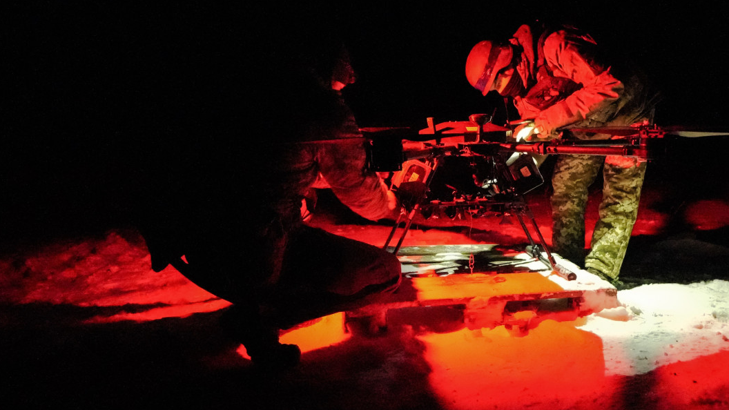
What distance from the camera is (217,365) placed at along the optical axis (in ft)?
10.2

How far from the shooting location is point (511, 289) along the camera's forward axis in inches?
138

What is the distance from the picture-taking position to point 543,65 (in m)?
4.53

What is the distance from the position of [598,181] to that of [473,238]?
5.59 metres

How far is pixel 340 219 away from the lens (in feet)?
28.9

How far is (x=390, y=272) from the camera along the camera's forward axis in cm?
329

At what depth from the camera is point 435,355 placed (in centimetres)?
312

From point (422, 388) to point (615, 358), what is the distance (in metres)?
1.42

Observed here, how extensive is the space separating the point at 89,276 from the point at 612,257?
6502 millimetres

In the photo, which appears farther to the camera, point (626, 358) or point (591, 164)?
point (591, 164)

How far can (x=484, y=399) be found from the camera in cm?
251

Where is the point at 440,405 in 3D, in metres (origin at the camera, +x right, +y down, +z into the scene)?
(0.48, 1.23, 2.49)

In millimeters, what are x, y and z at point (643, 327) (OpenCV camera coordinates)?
(2335, 1022, 3260)

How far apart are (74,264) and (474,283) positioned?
5.60m

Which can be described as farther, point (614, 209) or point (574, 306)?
point (614, 209)

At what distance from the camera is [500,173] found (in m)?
3.83

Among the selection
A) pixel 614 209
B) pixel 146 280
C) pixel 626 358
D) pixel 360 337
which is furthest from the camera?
pixel 146 280

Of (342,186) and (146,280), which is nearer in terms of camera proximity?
(342,186)

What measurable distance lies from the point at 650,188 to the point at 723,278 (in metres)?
5.60

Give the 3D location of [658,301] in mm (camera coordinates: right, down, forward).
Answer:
(2816, 928, 3723)

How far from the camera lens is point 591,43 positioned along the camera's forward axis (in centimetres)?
391

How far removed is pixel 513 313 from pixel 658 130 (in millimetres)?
1860

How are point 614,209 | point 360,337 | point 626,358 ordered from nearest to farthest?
point 626,358, point 360,337, point 614,209
